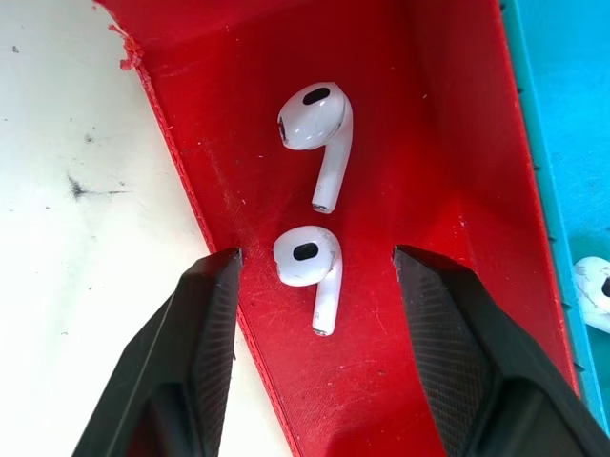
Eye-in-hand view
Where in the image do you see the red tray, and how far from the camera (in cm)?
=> (401, 114), 11.8 cm
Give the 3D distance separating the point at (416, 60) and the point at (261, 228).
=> 7.2 cm
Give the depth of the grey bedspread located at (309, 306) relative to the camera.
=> This photo doesn't show any grey bedspread.
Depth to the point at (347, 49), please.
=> 11.3 cm
